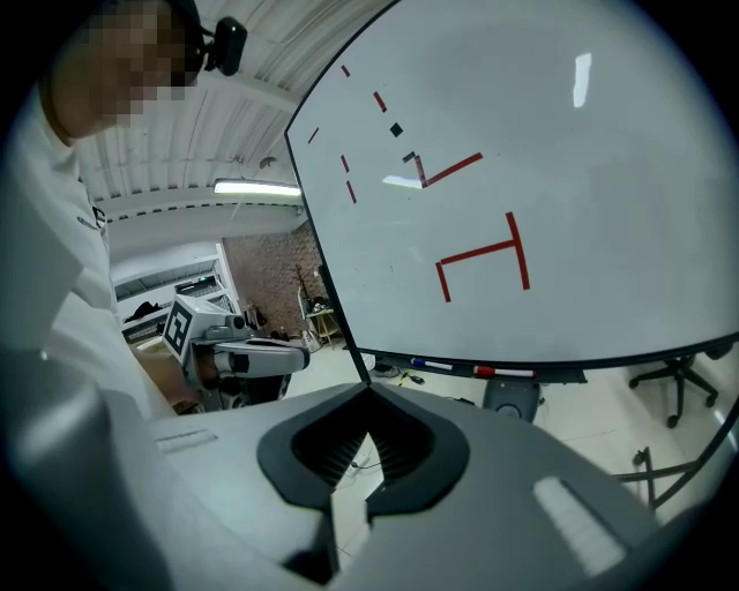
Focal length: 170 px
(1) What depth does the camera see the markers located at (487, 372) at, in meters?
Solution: Around 0.280 m
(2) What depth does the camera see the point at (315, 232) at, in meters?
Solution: Around 0.548 m
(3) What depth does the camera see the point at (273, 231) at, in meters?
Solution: Around 3.057 m
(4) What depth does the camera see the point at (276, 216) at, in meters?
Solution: Around 2.910 m
